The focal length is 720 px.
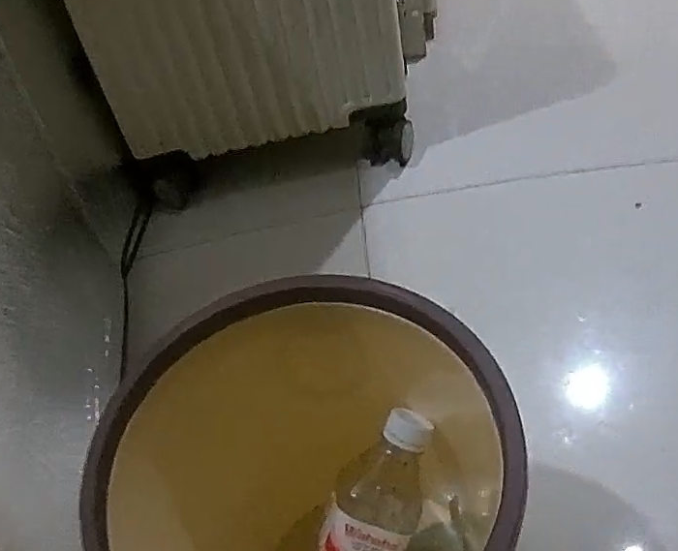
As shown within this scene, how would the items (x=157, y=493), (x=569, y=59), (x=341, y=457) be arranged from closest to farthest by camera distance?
(x=157, y=493) → (x=341, y=457) → (x=569, y=59)

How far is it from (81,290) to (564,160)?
1.860 ft

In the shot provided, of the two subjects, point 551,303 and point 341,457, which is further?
point 551,303

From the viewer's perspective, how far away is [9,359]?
53.1 centimetres

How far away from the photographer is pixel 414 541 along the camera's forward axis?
46.9 cm

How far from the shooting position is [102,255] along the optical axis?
0.771 meters

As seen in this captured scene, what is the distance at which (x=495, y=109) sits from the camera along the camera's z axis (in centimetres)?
93.1

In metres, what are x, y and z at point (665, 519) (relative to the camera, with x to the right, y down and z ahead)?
(0.275, 0.203, 0.540)

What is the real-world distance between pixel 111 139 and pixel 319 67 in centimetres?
26.7

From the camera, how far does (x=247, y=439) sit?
513 mm

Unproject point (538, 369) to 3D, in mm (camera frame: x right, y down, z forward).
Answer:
(189, 88, 665)

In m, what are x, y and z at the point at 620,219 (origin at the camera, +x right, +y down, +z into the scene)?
(0.309, -0.071, 0.766)

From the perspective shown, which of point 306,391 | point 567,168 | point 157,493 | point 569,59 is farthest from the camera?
point 569,59

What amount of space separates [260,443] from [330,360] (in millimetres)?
94

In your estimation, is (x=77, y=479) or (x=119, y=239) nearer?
(x=77, y=479)

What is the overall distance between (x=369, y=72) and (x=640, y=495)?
540 millimetres

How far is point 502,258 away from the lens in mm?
762

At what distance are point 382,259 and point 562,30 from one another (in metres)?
0.525

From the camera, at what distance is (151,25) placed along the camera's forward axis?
74.0 centimetres

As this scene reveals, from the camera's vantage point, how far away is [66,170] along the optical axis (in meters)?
0.722

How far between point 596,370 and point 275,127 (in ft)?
1.537

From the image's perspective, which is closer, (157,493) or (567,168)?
(157,493)

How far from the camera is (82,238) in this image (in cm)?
73.4
